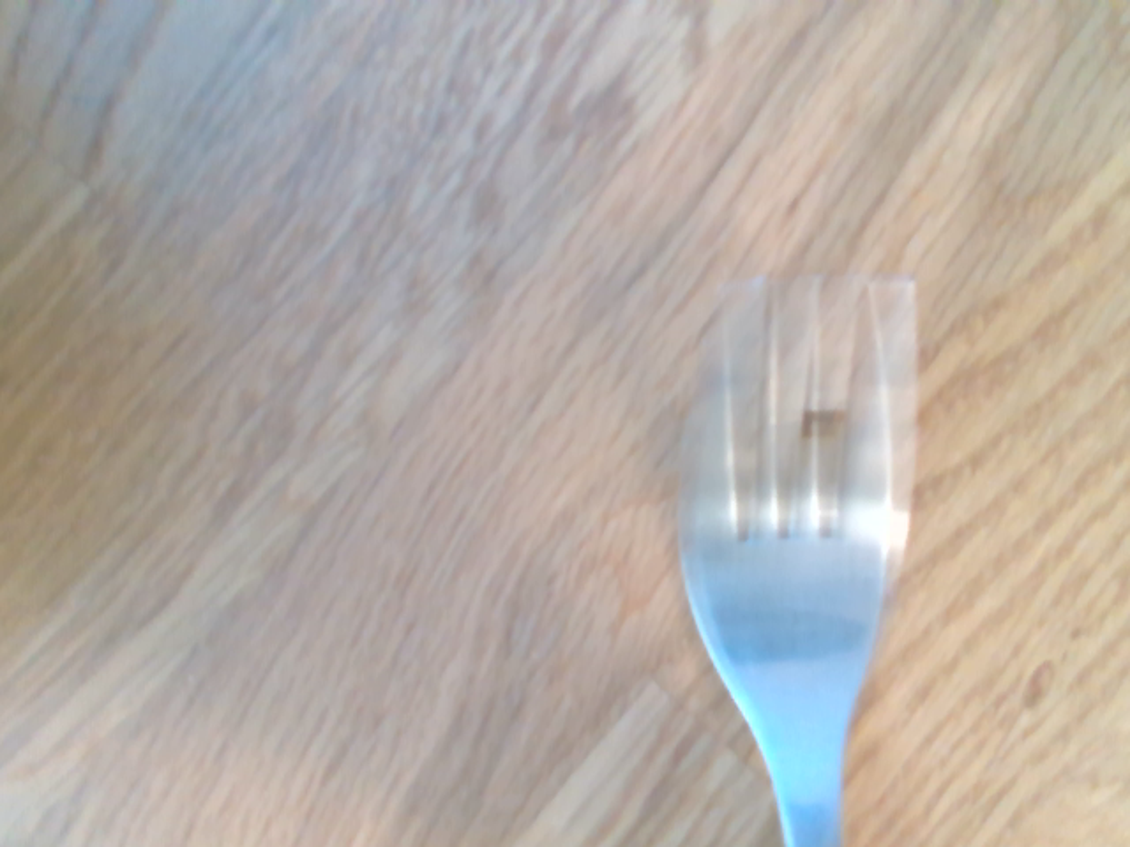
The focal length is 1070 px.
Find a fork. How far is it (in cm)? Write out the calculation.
Location: (804, 565)
Edge pixels: (775, 797), (810, 276)
Span in the image = √((810 − 775)² + (797 − 276)²) = 522 px
Physical span ≈ 7.1 cm
Distance = focal length × physical span ÷ span in the image = 1070 × 7.1 ÷ 522 = 14.6 cm
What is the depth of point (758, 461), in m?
0.147
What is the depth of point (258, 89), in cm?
14.9
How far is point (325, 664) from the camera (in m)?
0.147
